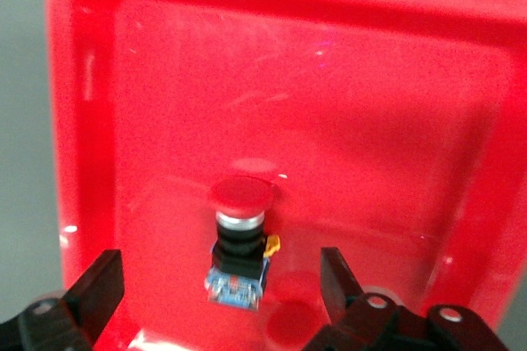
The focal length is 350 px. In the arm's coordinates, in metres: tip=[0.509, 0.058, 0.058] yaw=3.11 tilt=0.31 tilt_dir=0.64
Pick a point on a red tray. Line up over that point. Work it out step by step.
Red tray: pixel (363, 88)
Going straight down, the gripper lands at: (242, 231)
Gap right in the image ≈ 0.063 m
Gap up in the image ≈ 0.080 m
Image right, in the arm's axes = (cos(yaw), sin(yaw)) = (cos(3.11), sin(3.11)) = (-1.000, 0.032)
Image up, in the arm's axes = (-sin(yaw), cos(yaw)) = (-0.032, -1.000)
Move = gap right × image right + gap up × image up = 0.063 × (-1.000, 0.032) + 0.080 × (-0.032, -1.000) = (-0.066, -0.078) m
Target = tip + move = (0.509, 0.058) + (-0.066, -0.078) = (0.443, -0.020) m
Length of the move = √((-0.066)² + (-0.078)²) = 0.102 m
Lined up before the move (within 0.02 m)? 0.102 ≥ 0.02, so no
